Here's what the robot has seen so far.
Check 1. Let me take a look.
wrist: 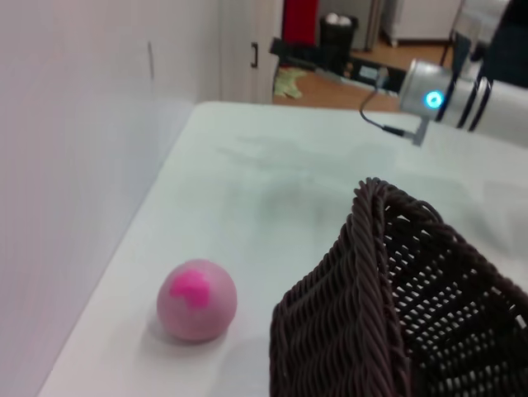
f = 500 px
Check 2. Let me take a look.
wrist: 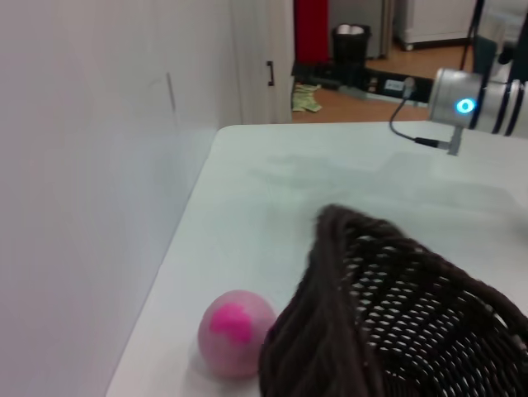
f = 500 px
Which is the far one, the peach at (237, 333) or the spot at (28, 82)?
The peach at (237, 333) is further.
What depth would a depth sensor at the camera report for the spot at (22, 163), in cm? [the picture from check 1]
Estimated at 32.3 centimeters.
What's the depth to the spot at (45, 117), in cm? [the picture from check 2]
About 31.4 centimeters.
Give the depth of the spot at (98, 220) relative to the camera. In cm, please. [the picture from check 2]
38.2 centimeters, roughly.
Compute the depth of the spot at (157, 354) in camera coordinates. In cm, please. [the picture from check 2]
About 43.6 centimeters from the camera.
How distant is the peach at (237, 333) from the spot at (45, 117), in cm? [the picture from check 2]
20.0 centimeters
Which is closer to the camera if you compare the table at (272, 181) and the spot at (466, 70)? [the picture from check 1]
The closer one is the spot at (466, 70).
